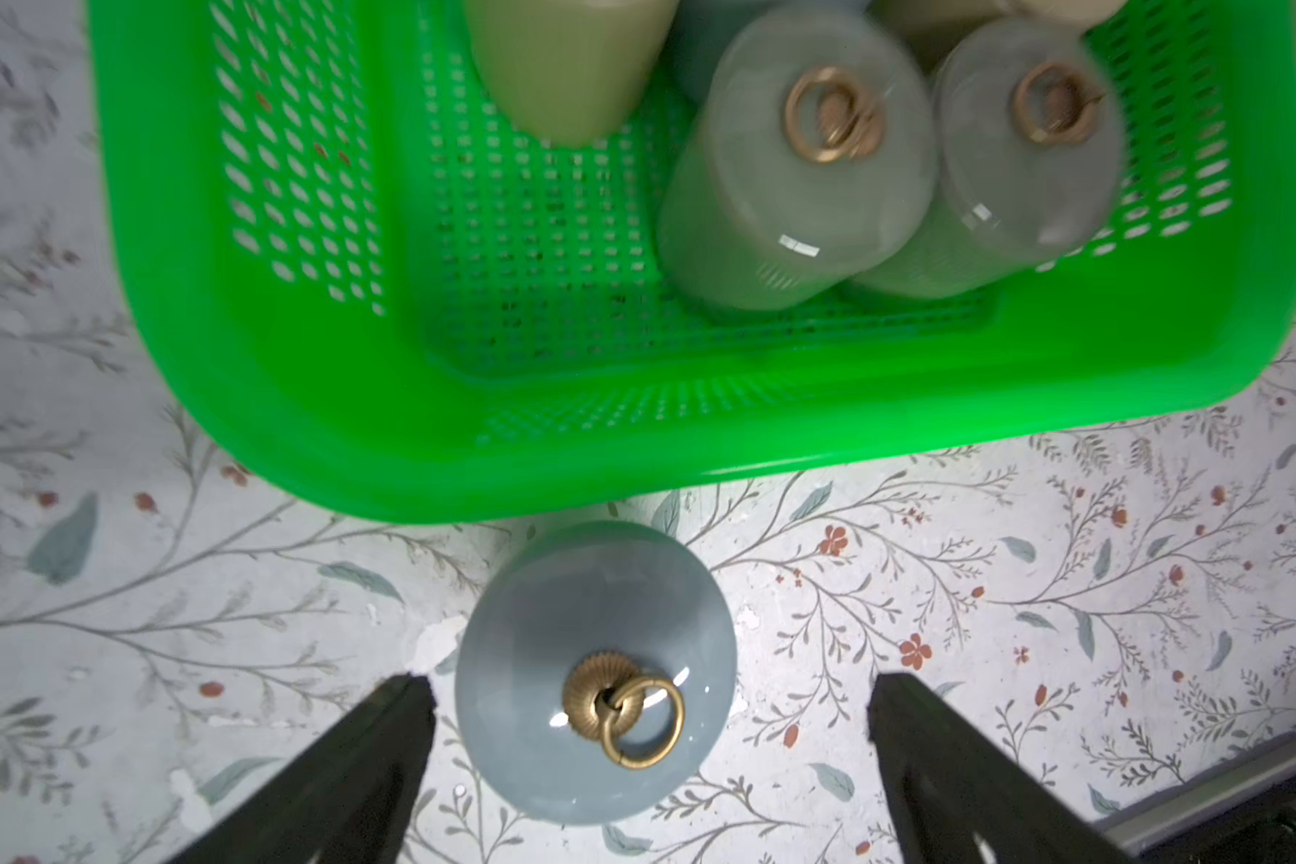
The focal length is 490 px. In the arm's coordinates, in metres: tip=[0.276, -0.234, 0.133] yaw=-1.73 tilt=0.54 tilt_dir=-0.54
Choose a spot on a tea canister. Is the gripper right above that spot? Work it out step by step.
Tea canister: at (597, 672)
Going straight down, the gripper lands at: (635, 631)
Error right in the picture ≈ -0.011 m
Error up in the picture ≈ -0.008 m
Picture right, in the arm's axes = (cos(yaw), sin(yaw)) = (cos(-1.73), sin(-1.73)) = (-0.159, -0.987)
Picture up, in the arm's axes = (-sin(yaw), cos(yaw)) = (0.987, -0.159)
Move = error right * picture right + error up * picture up = -0.011 * (-0.159, -0.987) + (-0.008) * (0.987, -0.159) = (-0.006, 0.012) m
Goal = tip + move = (0.276, -0.234) + (-0.006, 0.012) = (0.270, -0.222) m
Distance to move = sqrt((-0.006)^2 + 0.012^2) = 0.013 m
Lined up (within 0.02 m)? 0.013 < 0.02, so yes
